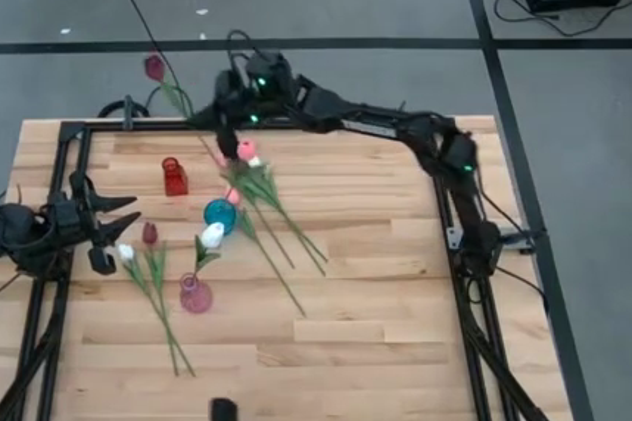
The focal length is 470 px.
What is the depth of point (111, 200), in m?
0.824
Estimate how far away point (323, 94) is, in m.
0.820
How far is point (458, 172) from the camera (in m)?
0.739
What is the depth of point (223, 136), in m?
0.826
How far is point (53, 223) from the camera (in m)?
0.797
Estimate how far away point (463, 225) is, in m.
0.886
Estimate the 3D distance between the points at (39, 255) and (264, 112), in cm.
46.8
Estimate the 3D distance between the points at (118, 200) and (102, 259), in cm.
11.0
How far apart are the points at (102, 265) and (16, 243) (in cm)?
13.7
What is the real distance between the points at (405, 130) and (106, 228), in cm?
51.9
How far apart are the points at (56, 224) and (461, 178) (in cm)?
67.3
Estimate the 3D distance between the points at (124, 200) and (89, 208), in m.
0.065
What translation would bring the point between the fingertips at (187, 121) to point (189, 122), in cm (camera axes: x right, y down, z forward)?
0.4, 0.4, -0.5
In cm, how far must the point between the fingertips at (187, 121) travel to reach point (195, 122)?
1.9
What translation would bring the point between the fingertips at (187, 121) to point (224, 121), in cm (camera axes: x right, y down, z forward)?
7.4, 0.6, -3.9
